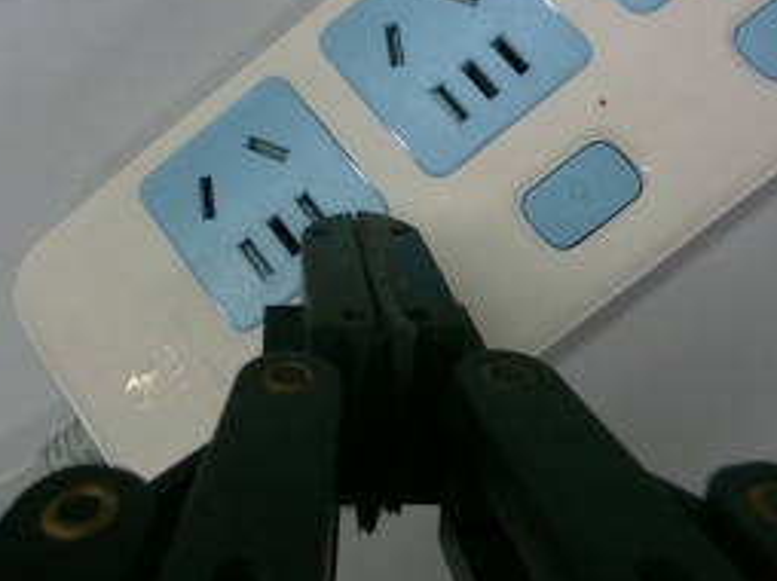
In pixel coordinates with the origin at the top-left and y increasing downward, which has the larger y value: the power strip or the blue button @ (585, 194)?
The blue button

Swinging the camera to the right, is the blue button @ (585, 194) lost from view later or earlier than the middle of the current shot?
Later

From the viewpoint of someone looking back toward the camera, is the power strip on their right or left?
Left

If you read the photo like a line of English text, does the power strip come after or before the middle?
After

